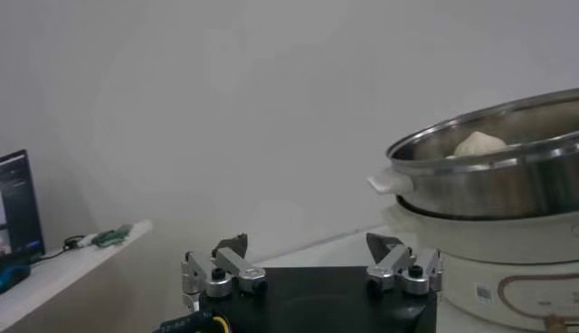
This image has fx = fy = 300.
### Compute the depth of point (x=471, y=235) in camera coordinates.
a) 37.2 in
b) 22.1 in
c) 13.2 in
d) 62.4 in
c)

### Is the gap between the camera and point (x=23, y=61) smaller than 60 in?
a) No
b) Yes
b)

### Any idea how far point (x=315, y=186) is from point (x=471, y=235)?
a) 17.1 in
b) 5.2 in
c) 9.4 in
a)

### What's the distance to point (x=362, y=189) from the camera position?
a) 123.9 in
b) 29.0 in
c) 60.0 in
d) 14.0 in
b)

